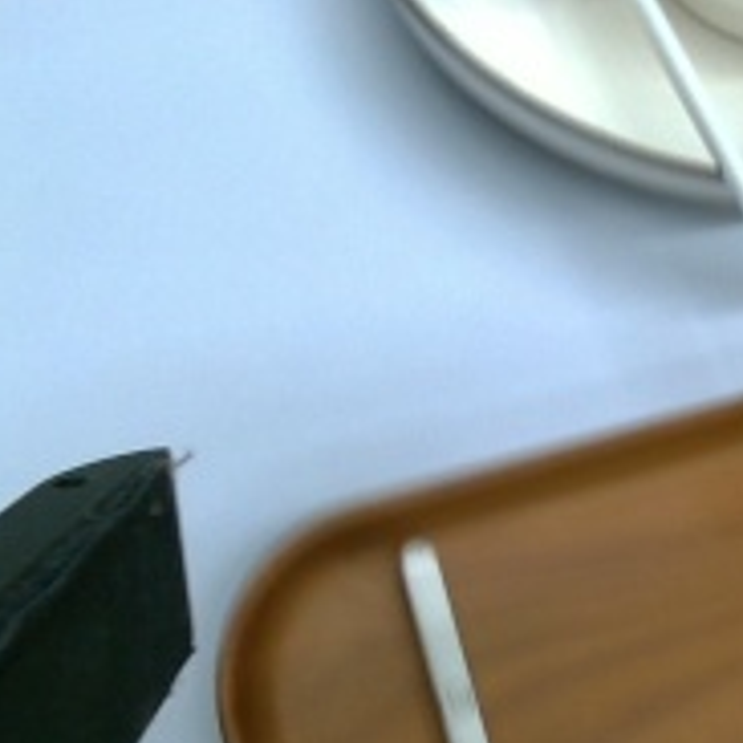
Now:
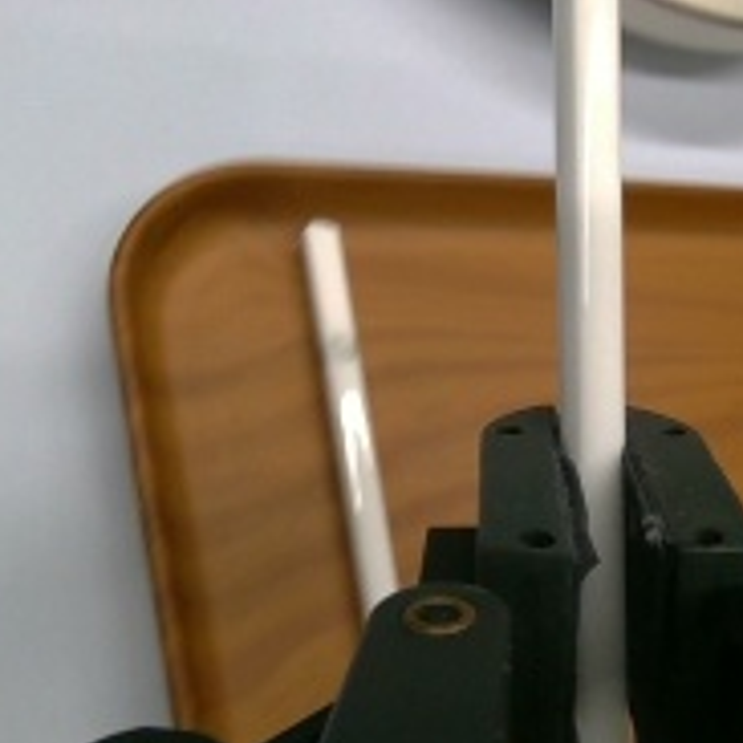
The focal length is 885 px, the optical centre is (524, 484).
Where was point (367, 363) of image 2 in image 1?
[483, 693]
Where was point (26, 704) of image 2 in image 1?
out of view
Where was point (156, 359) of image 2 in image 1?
out of view
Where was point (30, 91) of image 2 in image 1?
hidden
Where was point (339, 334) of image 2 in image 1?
[452, 678]
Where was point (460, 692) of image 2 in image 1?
on the gripper
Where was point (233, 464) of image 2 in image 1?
out of view
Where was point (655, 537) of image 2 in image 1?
on the gripper
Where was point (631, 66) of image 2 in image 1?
[724, 225]
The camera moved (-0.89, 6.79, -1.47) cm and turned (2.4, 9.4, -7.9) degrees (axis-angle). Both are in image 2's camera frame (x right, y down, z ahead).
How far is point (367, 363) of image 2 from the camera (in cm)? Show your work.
Same point in image 1: (483, 693)
Lens distortion: small
Corrected for the turn = (483, 693) rotated by (-2.4, -9.4, 7.9) degrees = (302, 720)
Parallax in y = 720 - 363 = 357 px
Pixels from centre = 720 - 484 = 236 px
Depth = (focal length · move down - pixels from centre · move ahead) / parallax = (885 · 6.79 - 236 · (-1.47)) / 357 = (6009.15 - (-346.92)) / 357 = 6356.07 / 357 = 17.8 cm
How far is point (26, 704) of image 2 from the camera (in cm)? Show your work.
Same point in image 1: out of view, so can't triangulate
Depth by eye ≈ 13.6 cm
